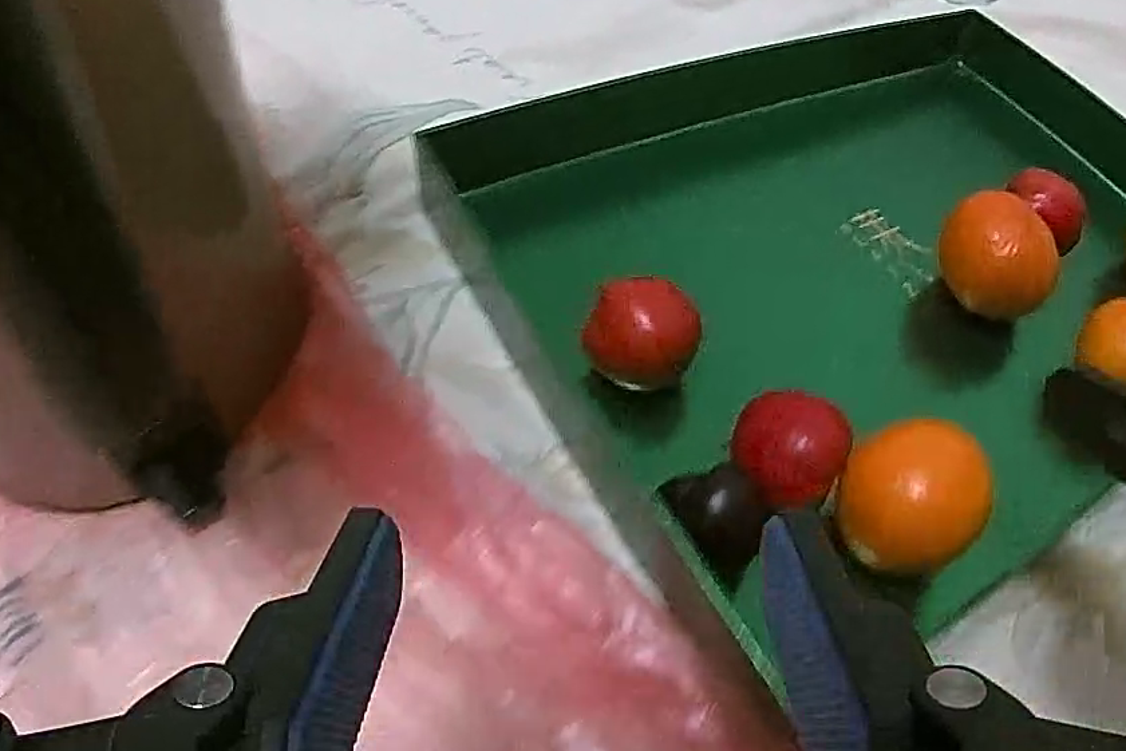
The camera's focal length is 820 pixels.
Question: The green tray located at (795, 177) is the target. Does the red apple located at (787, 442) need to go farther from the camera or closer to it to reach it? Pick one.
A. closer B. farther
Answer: B.

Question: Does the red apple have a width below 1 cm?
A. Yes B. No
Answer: B.

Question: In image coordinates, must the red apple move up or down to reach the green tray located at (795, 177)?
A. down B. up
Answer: B.

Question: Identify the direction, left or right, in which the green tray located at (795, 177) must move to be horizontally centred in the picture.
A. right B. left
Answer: B.

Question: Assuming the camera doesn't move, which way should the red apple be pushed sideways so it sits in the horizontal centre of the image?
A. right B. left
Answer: B.

